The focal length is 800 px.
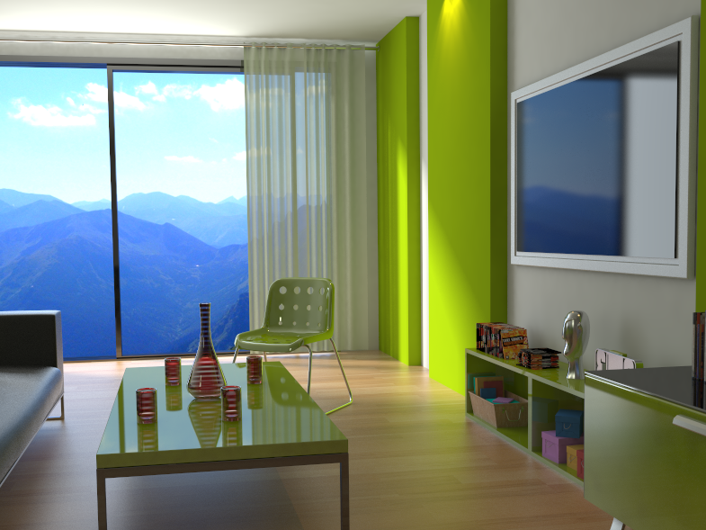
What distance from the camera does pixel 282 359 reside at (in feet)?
21.4

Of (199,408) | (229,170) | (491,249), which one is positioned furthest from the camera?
(229,170)

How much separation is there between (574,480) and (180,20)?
14.4ft

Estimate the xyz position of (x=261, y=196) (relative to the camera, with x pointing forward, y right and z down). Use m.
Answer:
(6.64, -0.77, -0.57)

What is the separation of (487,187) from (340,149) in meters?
2.40

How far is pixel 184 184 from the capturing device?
12646mm

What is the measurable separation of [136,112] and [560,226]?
32.3 feet

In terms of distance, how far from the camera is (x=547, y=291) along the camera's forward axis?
4111mm

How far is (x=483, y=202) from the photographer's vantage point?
4.65 m

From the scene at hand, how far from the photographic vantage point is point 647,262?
3.22 meters

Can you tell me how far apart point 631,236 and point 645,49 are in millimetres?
731

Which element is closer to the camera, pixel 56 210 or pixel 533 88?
pixel 533 88

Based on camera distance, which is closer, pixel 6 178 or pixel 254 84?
pixel 254 84

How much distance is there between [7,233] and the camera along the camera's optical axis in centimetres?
1180

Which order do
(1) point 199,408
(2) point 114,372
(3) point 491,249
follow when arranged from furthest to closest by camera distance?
(2) point 114,372
(3) point 491,249
(1) point 199,408

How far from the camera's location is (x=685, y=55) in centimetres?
297

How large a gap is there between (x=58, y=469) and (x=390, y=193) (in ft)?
12.4

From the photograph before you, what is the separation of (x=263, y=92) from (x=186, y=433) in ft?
14.3

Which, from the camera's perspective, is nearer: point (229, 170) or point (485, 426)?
point (485, 426)

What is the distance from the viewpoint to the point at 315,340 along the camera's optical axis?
14.9ft

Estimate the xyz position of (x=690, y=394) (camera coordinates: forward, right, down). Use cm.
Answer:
(217, 90, 35)

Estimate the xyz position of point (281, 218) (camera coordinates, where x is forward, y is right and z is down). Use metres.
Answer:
(6.67, -0.60, -0.39)

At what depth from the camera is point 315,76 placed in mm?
6670
